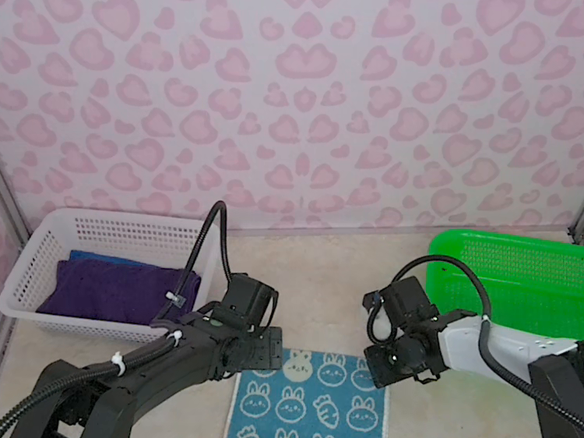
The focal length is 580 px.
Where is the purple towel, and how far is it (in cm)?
(85, 289), 108.4 cm
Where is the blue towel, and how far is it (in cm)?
(75, 254), 116.8 cm
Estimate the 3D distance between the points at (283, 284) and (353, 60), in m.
0.429
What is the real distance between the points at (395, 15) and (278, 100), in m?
0.238
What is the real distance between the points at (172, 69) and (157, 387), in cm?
62.3
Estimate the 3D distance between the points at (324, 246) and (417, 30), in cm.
45.0
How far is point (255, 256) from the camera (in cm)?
120.3
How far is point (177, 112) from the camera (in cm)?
105.1
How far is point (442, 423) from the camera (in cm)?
96.0
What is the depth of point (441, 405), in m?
0.978
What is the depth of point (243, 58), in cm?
97.8
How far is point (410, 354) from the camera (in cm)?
75.5
